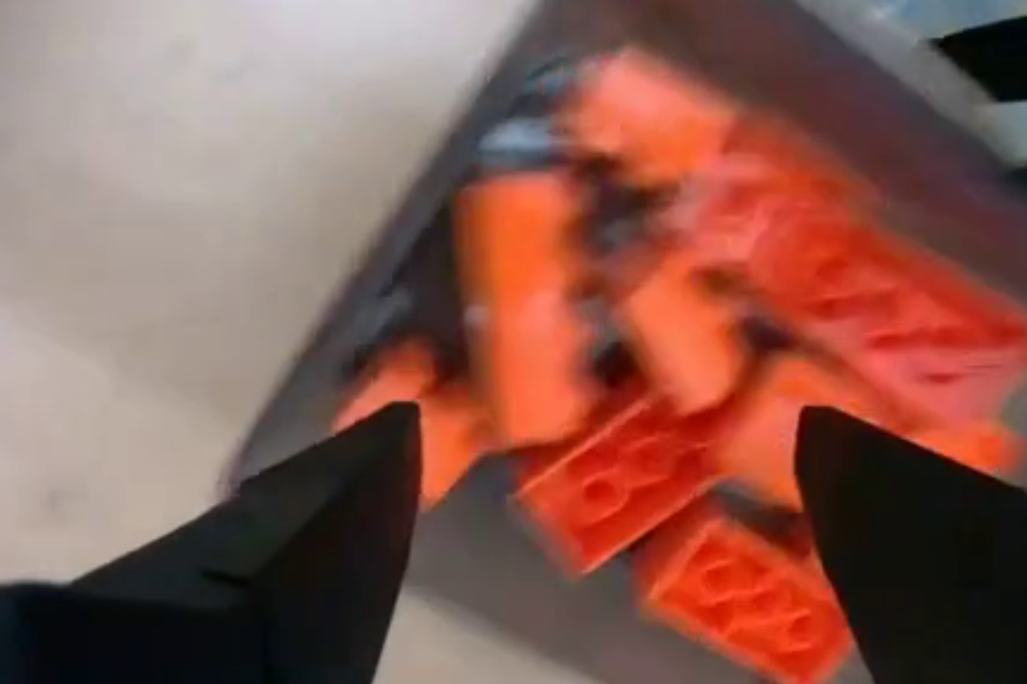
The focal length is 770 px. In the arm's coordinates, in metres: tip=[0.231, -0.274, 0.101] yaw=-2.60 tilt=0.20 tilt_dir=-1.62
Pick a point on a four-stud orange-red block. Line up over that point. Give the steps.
Four-stud orange-red block: at (742, 592)
Where the gripper would land: (561, 313)
Gap right in the picture ≈ 0.053 m
Gap up in the picture ≈ -0.084 m
Picture right, in the arm's axes = (cos(yaw), sin(yaw)) = (cos(-2.60), sin(-2.60)) = (-0.857, -0.516)
Picture up, in the arm's axes = (-sin(yaw), cos(yaw)) = (0.516, -0.857)
Move = gap right × picture right + gap up × picture up = 0.053 × (-0.857, -0.516) + (-0.084) × (0.516, -0.857) = (-0.089, 0.045) m
New position = tip + move = (0.231, -0.274) + (-0.089, 0.045) = (0.142, -0.229) m
Distance to move = √((-0.089)² + 0.045²) = 0.100 m
Lined up already (within 0.02 m)? 0.100 ≥ 0.02, so no
